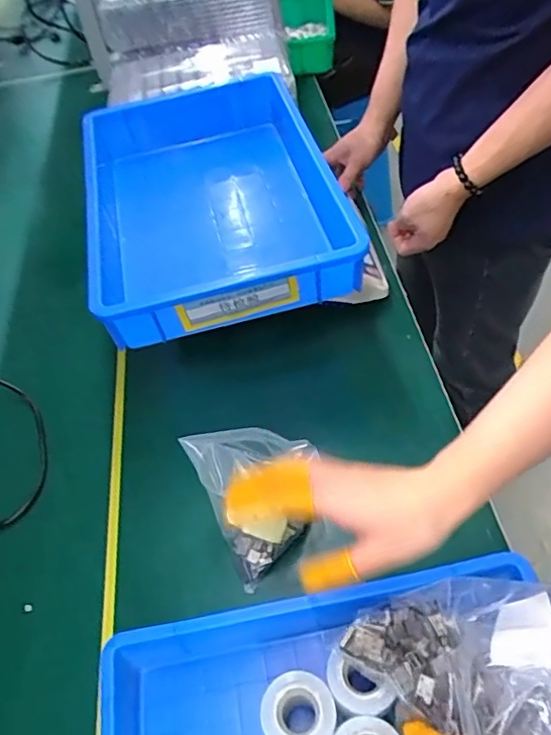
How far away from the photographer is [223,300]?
61.1cm

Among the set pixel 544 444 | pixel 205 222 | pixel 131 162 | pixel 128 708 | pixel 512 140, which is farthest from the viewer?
pixel 131 162

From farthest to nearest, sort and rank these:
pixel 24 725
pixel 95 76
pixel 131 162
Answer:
pixel 95 76 → pixel 131 162 → pixel 24 725

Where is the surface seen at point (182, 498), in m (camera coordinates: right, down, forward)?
(-0.106, 0.149, 0.666)

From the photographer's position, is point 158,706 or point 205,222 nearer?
point 158,706

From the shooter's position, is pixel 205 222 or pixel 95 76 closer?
pixel 205 222

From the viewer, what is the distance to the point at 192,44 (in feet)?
3.365

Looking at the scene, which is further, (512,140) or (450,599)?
(512,140)

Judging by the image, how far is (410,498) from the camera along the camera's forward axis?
1.300ft

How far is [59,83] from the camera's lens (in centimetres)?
142.4

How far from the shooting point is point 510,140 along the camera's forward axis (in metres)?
0.633

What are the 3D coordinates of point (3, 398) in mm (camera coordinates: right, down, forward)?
(-354, 40, 760)

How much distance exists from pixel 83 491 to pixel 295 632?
300 millimetres

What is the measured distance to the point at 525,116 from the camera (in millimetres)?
617

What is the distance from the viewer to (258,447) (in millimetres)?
561

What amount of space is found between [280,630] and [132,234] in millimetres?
532

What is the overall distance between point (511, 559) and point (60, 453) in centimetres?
51.4

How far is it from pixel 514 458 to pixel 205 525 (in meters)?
0.368

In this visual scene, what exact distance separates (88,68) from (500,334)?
1.184 m

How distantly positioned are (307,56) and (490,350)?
27.87 inches

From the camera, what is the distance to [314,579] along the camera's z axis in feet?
1.388

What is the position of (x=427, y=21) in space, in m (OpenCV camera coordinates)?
(0.185, -0.421, 0.711)

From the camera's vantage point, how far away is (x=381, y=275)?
773 millimetres
